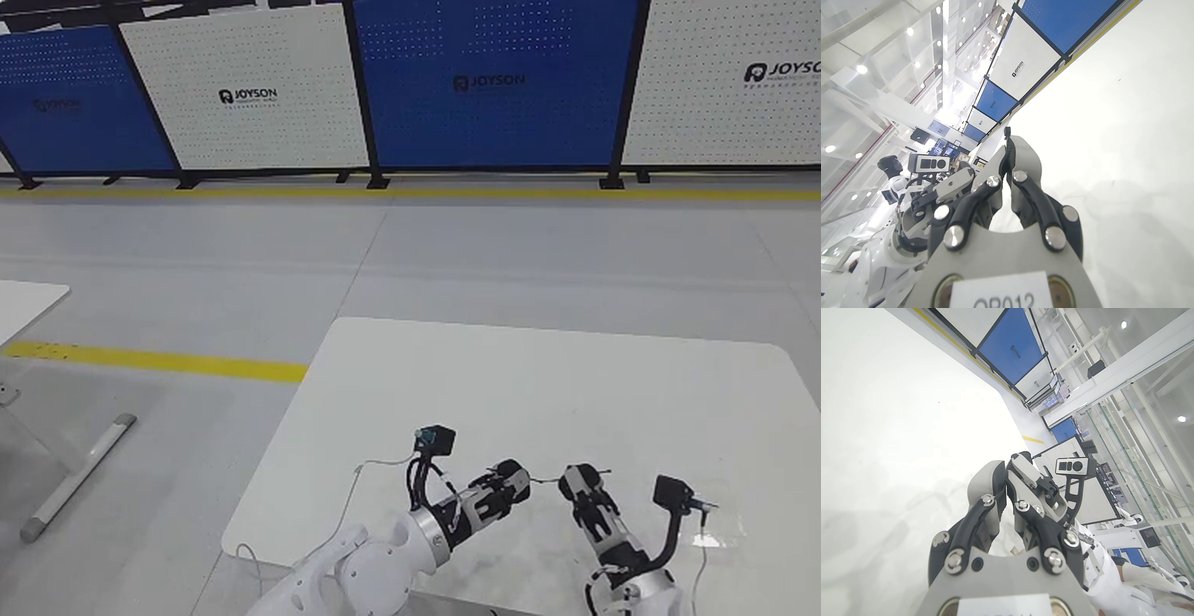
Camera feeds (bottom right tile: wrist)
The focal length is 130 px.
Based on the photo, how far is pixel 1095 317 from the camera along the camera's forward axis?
3227 mm

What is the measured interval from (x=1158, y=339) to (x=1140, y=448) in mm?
2423

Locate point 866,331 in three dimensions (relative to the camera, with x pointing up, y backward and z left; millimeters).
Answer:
(217, -211, 222)

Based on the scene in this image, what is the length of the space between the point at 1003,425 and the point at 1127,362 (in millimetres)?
3346

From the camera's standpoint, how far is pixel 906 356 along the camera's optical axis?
25.9 centimetres

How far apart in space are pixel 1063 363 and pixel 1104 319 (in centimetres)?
112.6

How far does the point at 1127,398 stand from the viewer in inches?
124.02

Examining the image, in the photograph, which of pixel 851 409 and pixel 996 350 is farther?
pixel 996 350

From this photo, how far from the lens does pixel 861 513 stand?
0.132 metres

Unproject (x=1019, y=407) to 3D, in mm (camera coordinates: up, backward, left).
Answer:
(1088, -2461, -303)

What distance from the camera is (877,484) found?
15.0cm

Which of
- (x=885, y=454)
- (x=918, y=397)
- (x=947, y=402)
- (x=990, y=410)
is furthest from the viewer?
(x=990, y=410)

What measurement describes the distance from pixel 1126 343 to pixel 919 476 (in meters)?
4.761

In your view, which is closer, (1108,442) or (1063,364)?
(1063,364)

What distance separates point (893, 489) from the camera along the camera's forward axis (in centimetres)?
16.0

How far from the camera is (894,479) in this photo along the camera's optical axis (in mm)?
166

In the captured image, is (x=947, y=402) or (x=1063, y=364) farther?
(x=1063, y=364)

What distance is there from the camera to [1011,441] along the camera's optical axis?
19.38 inches

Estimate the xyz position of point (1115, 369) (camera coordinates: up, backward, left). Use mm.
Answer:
(1824, -2464, -2107)

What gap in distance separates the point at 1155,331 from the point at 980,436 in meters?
4.260

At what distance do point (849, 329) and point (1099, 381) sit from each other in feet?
11.800

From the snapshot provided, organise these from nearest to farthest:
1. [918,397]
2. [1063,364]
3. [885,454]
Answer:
[885,454]
[918,397]
[1063,364]

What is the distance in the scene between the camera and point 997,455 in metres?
0.385
